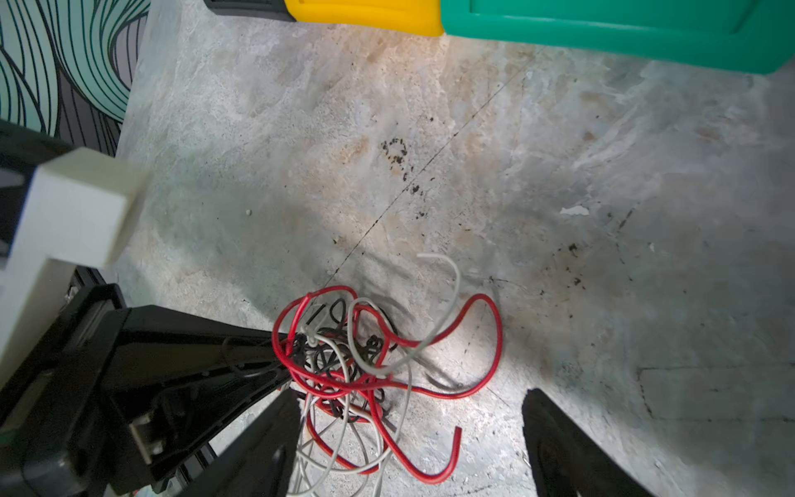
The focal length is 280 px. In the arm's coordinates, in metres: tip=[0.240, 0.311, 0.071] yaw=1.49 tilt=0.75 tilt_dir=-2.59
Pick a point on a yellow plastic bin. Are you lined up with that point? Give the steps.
Yellow plastic bin: at (410, 16)
Going straight down, the gripper lands at: (463, 357)
Gap right in the picture ≈ -0.011 m
Gap up in the picture ≈ 0.162 m
Picture right, in the arm's axes = (cos(yaw), sin(yaw)) = (cos(1.49), sin(1.49)) = (0.081, 0.997)
Picture up, in the arm's axes = (-sin(yaw), cos(yaw)) = (-0.997, 0.081)
Move = gap right × picture right + gap up × picture up = -0.011 × (0.081, 0.997) + 0.162 × (-0.997, 0.081) = (-0.162, 0.002) m
Goal = tip + move = (0.240, 0.311) + (-0.162, 0.002) = (0.078, 0.313) m
Distance to move = √((-0.162)² + 0.002²) = 0.162 m
Lined up (within 0.02 m)? 0.162 ≥ 0.02, so no
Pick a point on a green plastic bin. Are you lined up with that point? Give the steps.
Green plastic bin: at (738, 35)
Going straight down, the gripper lands at: (463, 357)
Gap right in the picture ≈ 0.098 m
Gap up in the picture ≈ 0.106 m
Picture right, in the arm's axes = (cos(yaw), sin(yaw)) = (cos(1.49), sin(1.49)) = (0.081, 0.997)
Picture up, in the arm's axes = (-sin(yaw), cos(yaw)) = (-0.997, 0.081)
Move = gap right × picture right + gap up × picture up = 0.098 × (0.081, 0.997) + 0.106 × (-0.997, 0.081) = (-0.098, 0.106) m
Goal = tip + move = (0.240, 0.311) + (-0.098, 0.106) = (0.142, 0.417) m
Distance to move = √((-0.098)² + 0.106²) = 0.144 m
Lined up (within 0.02 m)? 0.144 ≥ 0.02, so no
